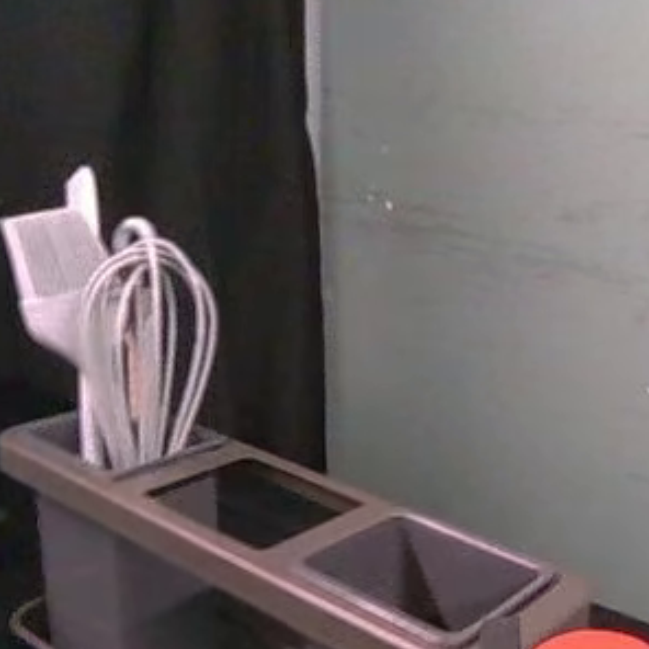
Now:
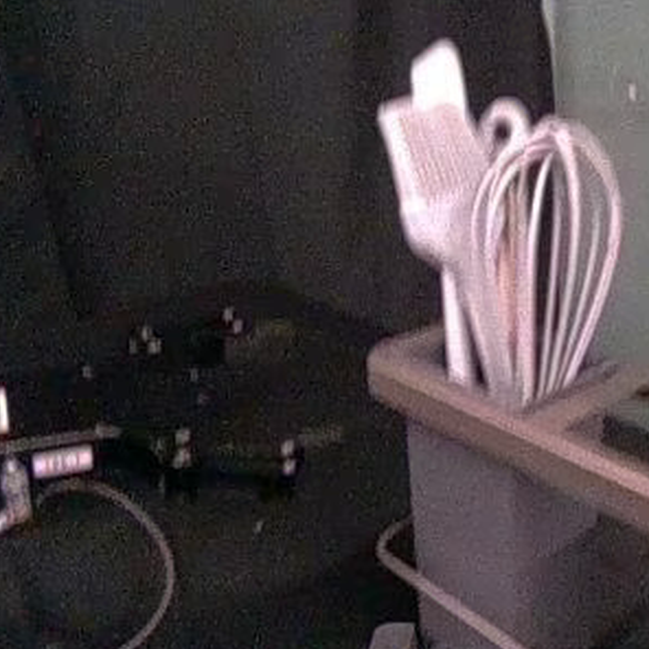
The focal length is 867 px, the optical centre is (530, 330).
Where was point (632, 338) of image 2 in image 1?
[392, 435]
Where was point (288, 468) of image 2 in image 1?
out of view
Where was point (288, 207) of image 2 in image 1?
hidden
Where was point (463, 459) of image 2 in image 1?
[77, 527]
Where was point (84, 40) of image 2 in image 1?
out of view
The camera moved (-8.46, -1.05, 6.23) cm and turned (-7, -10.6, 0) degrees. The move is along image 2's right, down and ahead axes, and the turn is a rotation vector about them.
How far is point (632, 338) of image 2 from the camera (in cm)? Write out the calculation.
Same point in image 1: (392, 435)
Lens distortion: small
Without the rotation = (392, 435) rotated by (7, 10.6, 0) degrees = (554, 328)
Shift in x = 554 - 632 = -78 px
Pixels from centre = 554 - 530 = 24 px
Depth = (focal length * move right - pixels from centre * move ahead) / shift = (867 * (-8.46) - 24 * 6.23) / (-78) = (-7334.82 - 149.52) / (-78) = -7484.34 / (-78) = 96.0 cm
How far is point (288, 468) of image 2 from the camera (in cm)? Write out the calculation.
Same point in image 1: out of view, so can't triangulate
Depth by eye ~ 36.5 cm
